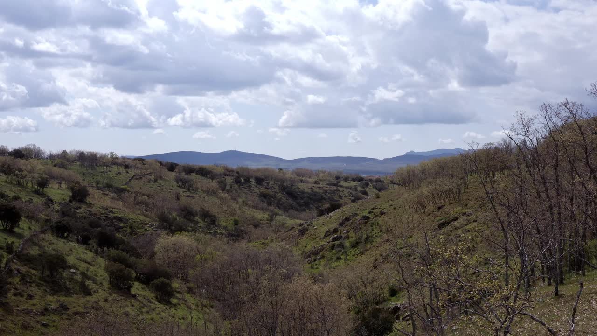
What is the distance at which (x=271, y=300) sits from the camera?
35625 mm

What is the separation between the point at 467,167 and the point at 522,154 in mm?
44225

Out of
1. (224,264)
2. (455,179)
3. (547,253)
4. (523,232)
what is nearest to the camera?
(523,232)

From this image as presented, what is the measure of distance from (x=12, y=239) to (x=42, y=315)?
50.8 feet

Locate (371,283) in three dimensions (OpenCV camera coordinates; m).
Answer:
(8.02, 12.82, 44.72)

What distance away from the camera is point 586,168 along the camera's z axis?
28812mm

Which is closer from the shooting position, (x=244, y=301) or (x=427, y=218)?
(x=244, y=301)

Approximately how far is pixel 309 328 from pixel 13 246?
34.2 meters

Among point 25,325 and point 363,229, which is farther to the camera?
point 363,229

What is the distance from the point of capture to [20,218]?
171ft

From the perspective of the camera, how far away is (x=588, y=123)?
27547mm

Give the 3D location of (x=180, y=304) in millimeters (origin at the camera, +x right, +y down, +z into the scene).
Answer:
(-15307, 17671, 52562)

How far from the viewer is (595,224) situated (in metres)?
29.5

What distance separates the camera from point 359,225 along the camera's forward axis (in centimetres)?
7175

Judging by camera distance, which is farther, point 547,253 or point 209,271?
point 209,271

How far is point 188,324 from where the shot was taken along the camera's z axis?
45625 mm

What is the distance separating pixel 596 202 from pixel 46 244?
2232 inches

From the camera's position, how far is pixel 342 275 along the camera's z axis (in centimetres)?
4788

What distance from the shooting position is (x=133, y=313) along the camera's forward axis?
44094mm

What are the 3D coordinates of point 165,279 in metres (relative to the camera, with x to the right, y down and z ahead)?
(-17.29, 14.55, 52.69)

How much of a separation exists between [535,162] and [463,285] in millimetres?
20512

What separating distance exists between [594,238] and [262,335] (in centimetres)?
2799

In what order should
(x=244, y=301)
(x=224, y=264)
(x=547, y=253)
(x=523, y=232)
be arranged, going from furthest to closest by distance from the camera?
(x=224, y=264) > (x=244, y=301) > (x=547, y=253) > (x=523, y=232)
